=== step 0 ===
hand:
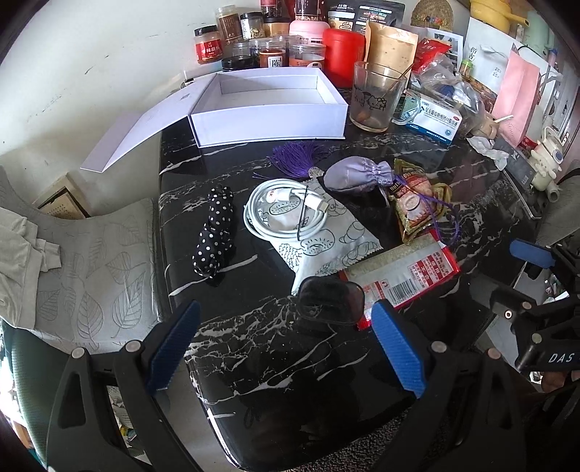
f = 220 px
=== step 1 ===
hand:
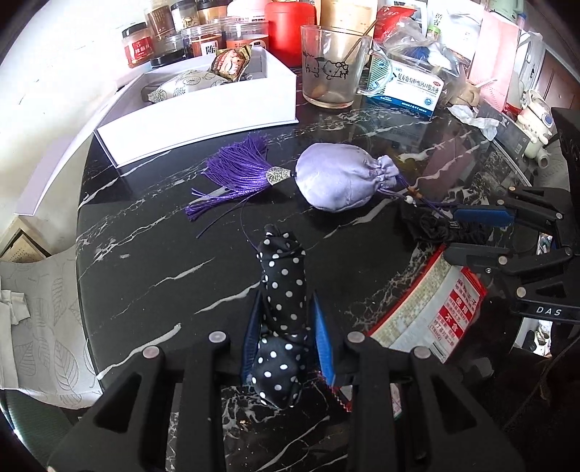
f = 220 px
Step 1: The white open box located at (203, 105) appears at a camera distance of 18.4 cm.
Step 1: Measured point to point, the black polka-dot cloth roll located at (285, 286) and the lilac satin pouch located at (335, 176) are 8.0 cm apart.
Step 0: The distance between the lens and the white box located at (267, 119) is 28.1 cm.
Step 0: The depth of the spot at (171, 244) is 21.6 cm.
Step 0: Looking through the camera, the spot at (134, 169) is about 61.3 cm away.
